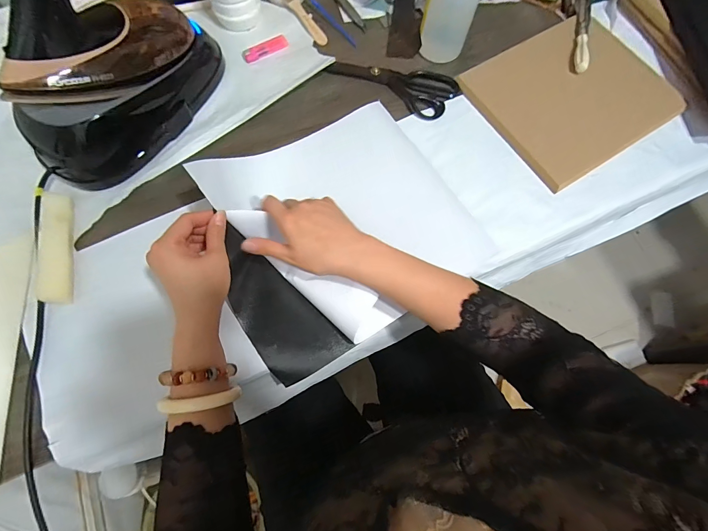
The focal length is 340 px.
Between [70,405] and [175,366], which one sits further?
[70,405]

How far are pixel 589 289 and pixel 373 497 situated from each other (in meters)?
1.239

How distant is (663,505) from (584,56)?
632 mm

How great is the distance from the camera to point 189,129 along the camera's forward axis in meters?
0.517

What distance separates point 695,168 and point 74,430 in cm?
95.0

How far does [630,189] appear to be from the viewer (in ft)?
1.770

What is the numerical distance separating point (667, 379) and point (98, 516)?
1528 mm

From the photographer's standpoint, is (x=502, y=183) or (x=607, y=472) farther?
(x=502, y=183)

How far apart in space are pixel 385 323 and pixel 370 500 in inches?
8.02

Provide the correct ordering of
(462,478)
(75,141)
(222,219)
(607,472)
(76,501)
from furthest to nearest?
(76,501) > (75,141) > (222,219) > (462,478) > (607,472)

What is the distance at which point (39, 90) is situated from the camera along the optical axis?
393 millimetres

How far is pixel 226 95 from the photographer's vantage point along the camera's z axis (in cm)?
54.4

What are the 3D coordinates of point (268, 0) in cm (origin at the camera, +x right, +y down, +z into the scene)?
(-15.0, -46.4, 60.8)

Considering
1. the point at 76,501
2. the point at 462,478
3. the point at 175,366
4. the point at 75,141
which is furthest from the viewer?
the point at 76,501

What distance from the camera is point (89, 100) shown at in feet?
1.413

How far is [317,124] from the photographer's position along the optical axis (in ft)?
1.793

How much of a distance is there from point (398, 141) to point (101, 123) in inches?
16.39

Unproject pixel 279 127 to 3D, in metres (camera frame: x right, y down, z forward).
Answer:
(-0.117, -0.216, 0.542)

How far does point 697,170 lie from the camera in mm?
564

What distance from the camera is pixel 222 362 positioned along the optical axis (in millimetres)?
361

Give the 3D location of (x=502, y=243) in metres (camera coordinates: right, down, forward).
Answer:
(0.210, -0.030, 0.490)

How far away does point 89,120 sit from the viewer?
44.0 centimetres

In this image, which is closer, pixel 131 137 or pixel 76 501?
pixel 131 137
